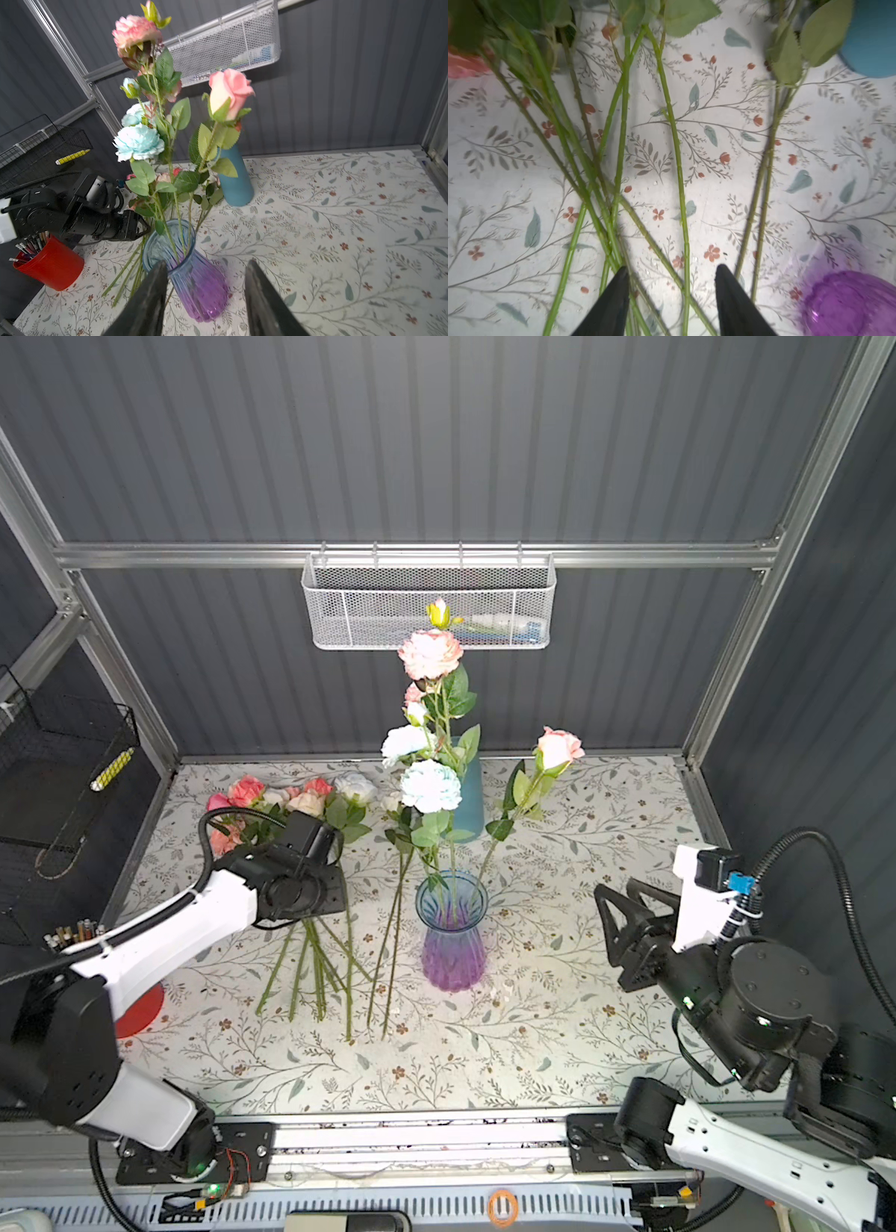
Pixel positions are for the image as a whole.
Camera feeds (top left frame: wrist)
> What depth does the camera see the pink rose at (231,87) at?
21.4 cm
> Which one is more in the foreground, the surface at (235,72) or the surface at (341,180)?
the surface at (235,72)
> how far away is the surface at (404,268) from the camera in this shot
41.0 cm
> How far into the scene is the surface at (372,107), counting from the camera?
60.5 cm
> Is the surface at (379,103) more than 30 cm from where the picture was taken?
yes
